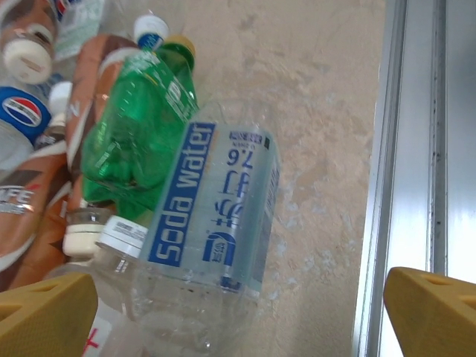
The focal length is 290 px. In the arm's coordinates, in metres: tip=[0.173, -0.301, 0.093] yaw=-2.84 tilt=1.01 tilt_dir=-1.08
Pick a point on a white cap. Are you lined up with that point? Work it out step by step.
White cap: pixel (22, 52)
Going straight down, the gripper lands at: (277, 308)
Gap right in the picture ~ -0.179 m
Gap up in the picture ~ 0.180 m
Picture right, in the arm's axes = (cos(yaw), sin(yaw)) = (cos(-2.84), sin(-2.84)) = (-0.955, -0.297)
Picture up, in the arm's axes = (-sin(yaw), cos(yaw)) = (0.297, -0.955)
Move = gap right * picture right + gap up * picture up = -0.179 * (-0.955, -0.297) + 0.180 * (0.297, -0.955) = (0.224, -0.119) m
New position = tip + move = (0.173, -0.301) + (0.224, -0.119) = (0.397, -0.420) m
Distance to move = sqrt(0.224**2 + (-0.119)**2) = 0.254 m
Lined up (within 0.02 m)? 0.254 >= 0.02, so no
